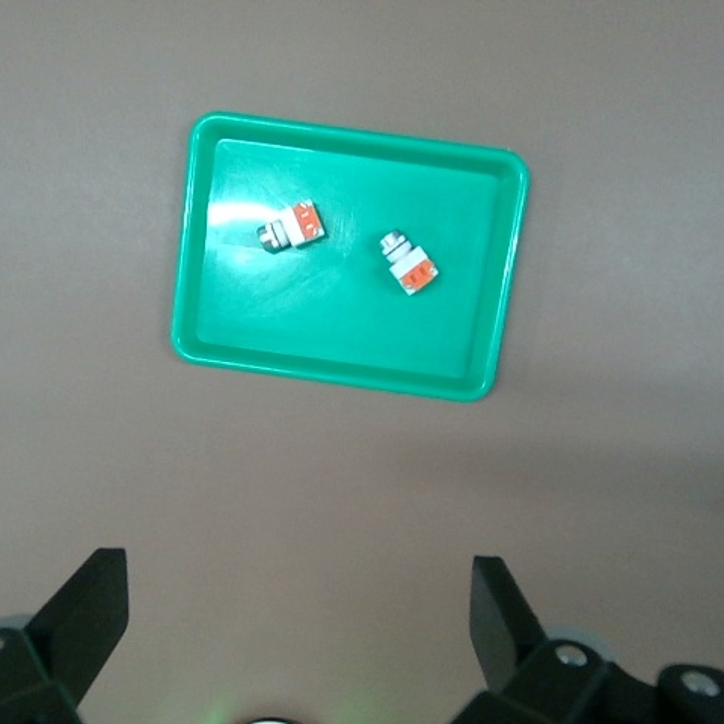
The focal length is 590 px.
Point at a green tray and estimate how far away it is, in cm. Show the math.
Position in the image: (320, 309)
Endpoints: (181, 235), (510, 279)
Span in pixels = √((510 - 181)² + (279 - 235)²) = 332 px
True span ≈ 33.5 cm
Distance from the camera = focal length · true span / span in pixels = 590 · 33.5 / 332 = 59.5 cm
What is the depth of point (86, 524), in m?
0.664
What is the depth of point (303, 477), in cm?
64.9
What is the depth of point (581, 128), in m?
0.586
